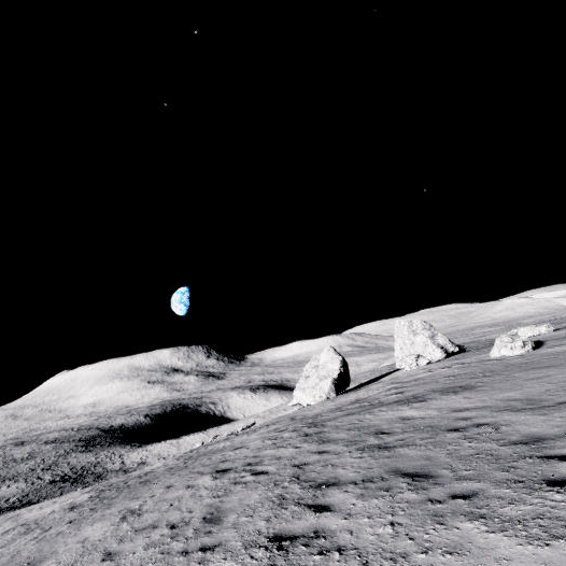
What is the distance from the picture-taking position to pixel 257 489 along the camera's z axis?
797cm

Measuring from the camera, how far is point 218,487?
29.6ft

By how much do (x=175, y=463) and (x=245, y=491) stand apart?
43.4ft

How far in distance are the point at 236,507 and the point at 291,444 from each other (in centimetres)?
524

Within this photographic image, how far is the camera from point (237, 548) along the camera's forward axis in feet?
17.0

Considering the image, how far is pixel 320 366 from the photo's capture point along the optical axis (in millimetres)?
40315

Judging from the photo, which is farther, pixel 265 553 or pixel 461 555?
pixel 265 553

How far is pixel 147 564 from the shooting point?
17.7ft

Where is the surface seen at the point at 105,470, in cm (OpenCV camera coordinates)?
(-3100, 3311, 5682)

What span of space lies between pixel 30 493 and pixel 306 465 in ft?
203

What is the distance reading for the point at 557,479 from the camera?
5.17 meters

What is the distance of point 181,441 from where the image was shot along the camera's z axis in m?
66.8

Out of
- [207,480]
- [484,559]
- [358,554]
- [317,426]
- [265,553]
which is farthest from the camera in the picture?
[317,426]

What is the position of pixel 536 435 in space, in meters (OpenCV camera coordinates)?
(5.08, 3.13, 7.21)

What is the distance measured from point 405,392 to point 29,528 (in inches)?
658

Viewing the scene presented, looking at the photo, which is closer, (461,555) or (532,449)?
(461,555)

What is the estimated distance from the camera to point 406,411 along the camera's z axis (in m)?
12.7

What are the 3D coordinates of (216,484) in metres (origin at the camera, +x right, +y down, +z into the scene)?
(-1.90, 5.78, 9.43)

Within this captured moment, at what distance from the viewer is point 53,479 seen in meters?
55.6

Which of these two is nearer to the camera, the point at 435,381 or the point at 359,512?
the point at 359,512

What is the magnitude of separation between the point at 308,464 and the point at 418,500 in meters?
4.13

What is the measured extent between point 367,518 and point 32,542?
32.6 ft

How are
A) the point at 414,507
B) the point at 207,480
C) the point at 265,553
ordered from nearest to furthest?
the point at 265,553
the point at 414,507
the point at 207,480
